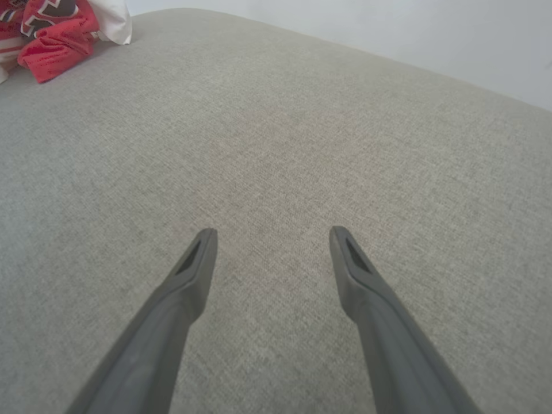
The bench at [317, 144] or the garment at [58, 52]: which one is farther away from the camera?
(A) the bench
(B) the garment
B

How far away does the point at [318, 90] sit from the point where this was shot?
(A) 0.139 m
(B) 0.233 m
B

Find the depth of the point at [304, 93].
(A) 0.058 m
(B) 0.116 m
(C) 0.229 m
C

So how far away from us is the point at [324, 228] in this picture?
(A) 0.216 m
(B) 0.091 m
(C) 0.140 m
C

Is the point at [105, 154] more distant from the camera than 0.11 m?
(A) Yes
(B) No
A

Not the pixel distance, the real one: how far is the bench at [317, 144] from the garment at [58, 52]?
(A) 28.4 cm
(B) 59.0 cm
A

